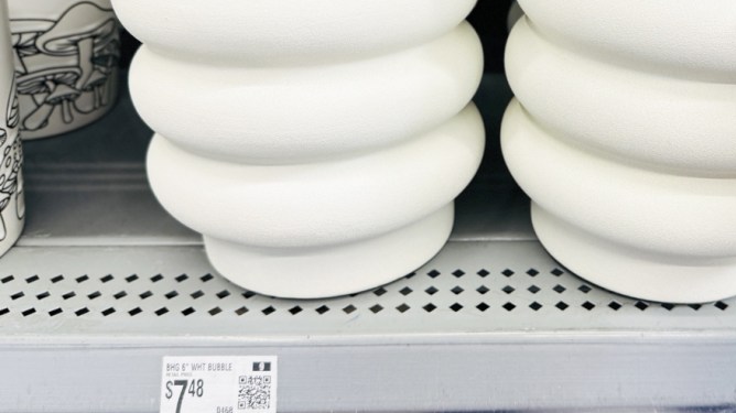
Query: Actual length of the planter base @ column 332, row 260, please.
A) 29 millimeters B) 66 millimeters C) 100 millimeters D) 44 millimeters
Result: C
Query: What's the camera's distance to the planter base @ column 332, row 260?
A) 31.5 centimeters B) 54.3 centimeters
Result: B
